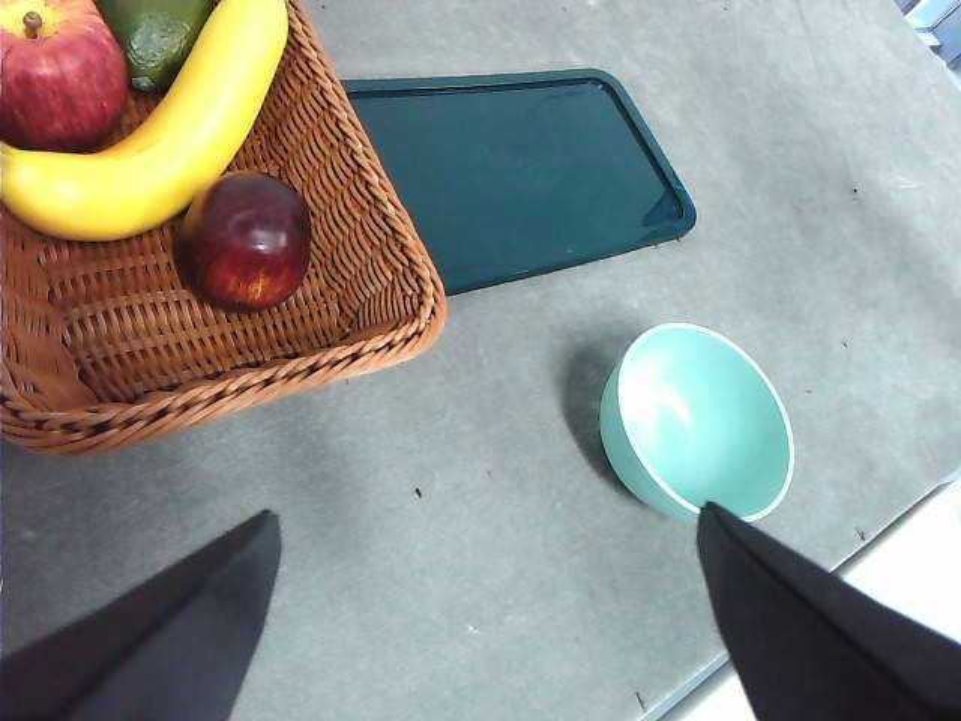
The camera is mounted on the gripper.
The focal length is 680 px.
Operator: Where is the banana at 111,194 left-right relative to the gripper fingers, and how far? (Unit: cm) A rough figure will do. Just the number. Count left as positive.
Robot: +17
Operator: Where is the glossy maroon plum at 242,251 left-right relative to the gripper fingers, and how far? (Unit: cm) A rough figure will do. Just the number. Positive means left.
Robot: +11
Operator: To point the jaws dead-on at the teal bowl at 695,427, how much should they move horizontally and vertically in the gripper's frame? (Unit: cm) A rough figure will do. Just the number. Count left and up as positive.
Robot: -13, -13
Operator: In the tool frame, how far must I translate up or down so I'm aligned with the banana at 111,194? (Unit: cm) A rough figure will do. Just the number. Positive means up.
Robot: +3
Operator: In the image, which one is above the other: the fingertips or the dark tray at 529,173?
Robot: the dark tray at 529,173
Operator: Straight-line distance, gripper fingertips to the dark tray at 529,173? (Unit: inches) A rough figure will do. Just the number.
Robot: 16
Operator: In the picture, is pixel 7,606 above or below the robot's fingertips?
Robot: below
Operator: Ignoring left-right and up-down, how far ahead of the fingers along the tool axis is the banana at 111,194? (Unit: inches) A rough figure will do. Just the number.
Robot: 8
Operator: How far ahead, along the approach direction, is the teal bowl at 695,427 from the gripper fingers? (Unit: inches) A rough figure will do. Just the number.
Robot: 12
